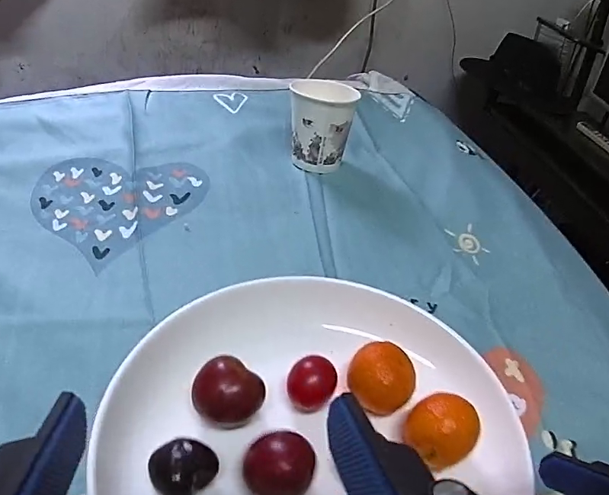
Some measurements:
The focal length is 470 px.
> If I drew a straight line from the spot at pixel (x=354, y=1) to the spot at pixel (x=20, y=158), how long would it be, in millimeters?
Around 929 millimeters, point to point.
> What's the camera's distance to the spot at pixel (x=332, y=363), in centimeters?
The depth is 27.4 centimeters.
